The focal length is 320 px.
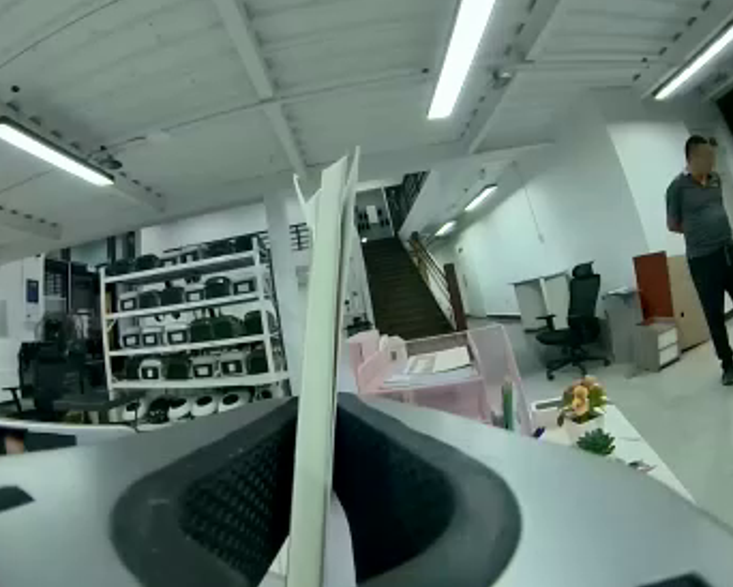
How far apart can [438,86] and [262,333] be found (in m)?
2.742

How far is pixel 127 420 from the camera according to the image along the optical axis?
3.084m

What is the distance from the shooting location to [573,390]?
2.266 feet

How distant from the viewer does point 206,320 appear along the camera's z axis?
10.696ft

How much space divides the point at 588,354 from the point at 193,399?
170.63 inches

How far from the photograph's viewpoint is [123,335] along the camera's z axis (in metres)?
3.295

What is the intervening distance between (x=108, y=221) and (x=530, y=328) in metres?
6.211

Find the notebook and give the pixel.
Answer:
(320, 333)

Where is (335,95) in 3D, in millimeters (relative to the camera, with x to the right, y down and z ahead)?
(-236, -1659, 2382)

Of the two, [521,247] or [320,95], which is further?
[521,247]

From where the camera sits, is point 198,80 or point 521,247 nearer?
point 198,80

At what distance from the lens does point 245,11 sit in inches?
52.81

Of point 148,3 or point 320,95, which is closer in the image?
point 148,3

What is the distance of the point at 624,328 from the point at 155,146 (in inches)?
193.48

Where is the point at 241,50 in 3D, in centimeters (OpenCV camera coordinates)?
(-72.3, -142.2, 147.5)

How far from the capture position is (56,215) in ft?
10.255

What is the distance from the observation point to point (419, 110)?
2.848 m

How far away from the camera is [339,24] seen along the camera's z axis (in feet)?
5.332
